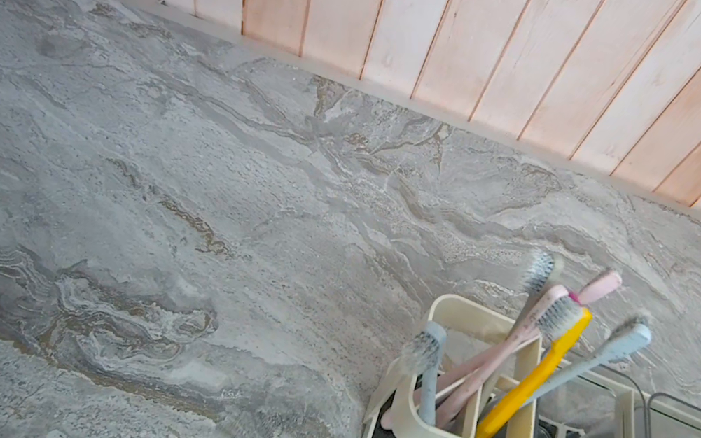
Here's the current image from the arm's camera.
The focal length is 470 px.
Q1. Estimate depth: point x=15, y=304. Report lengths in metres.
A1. Looks like 0.336 m.

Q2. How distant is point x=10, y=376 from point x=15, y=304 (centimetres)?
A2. My estimate is 4.5 cm.

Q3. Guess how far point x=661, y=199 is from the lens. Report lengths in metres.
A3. About 0.549 m.

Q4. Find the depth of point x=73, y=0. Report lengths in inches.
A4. About 19.7 in.

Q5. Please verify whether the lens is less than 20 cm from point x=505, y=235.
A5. No.

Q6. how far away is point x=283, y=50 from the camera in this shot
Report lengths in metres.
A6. I'd estimate 0.537 m.

